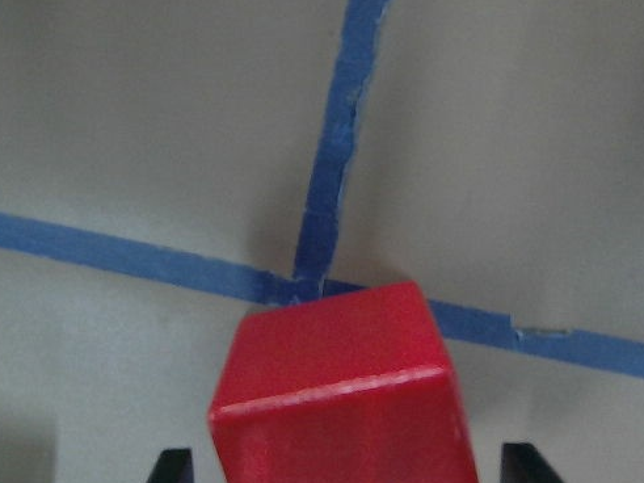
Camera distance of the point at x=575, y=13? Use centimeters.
14.2 centimeters

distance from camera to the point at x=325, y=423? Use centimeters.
11.7 centimeters

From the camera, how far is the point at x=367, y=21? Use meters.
0.144 meters

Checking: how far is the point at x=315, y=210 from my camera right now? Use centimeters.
15.7 centimeters

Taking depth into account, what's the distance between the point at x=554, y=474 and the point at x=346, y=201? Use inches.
3.1 inches

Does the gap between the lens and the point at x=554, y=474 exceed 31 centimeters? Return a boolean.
false

